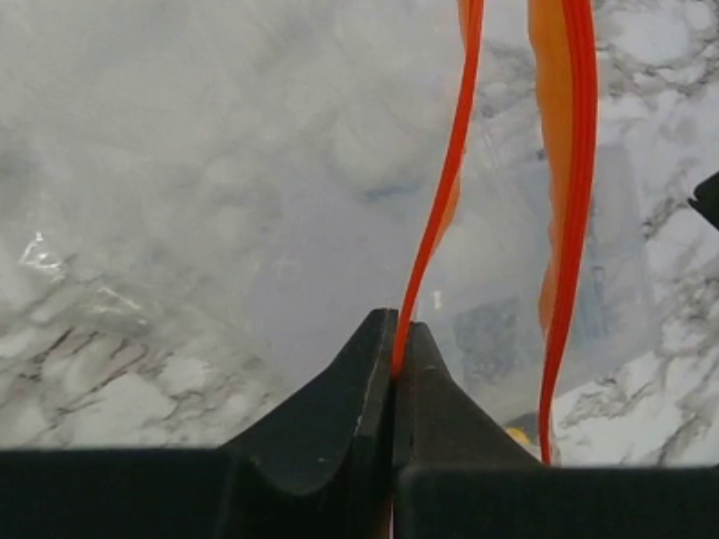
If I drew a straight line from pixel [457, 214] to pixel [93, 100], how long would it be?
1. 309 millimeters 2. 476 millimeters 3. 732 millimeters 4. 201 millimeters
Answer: 4
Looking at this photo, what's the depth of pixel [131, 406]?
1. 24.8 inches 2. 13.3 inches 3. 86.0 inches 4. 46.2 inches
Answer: 2
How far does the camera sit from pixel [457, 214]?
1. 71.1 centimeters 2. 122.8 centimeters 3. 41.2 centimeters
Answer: 3
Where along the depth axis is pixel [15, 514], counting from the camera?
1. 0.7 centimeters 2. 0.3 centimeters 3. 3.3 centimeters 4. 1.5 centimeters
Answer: 3
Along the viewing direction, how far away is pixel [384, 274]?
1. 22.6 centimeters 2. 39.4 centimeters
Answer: 2
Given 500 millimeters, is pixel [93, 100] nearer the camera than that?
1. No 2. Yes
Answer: 2
